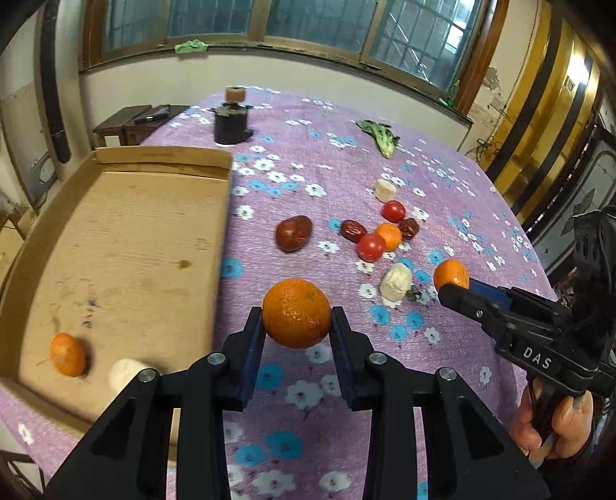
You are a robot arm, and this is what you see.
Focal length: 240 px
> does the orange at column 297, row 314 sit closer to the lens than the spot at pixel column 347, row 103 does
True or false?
true
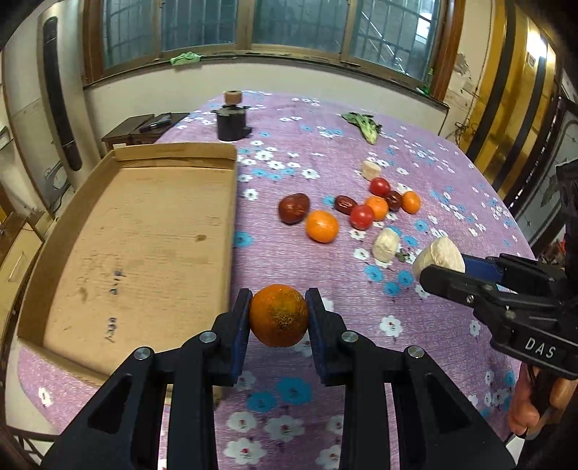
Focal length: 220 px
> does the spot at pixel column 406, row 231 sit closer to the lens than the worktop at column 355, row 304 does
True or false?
false
